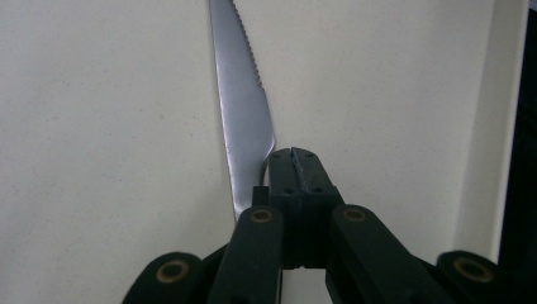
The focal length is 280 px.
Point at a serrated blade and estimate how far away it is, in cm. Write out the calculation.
Location: (245, 108)
Edges: (221, 109), (267, 103)
Span in pixels = sqrt((267 - 221)^2 + (109 - 103)^2) = 46 px
Physical span ≈ 2.1 cm
Distance from the camera = focal length * physical span / span in pixels = 280 * 2.1 / 46 = 12.8 cm
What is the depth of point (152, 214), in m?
0.108
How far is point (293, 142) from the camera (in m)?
0.124
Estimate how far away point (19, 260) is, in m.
0.097
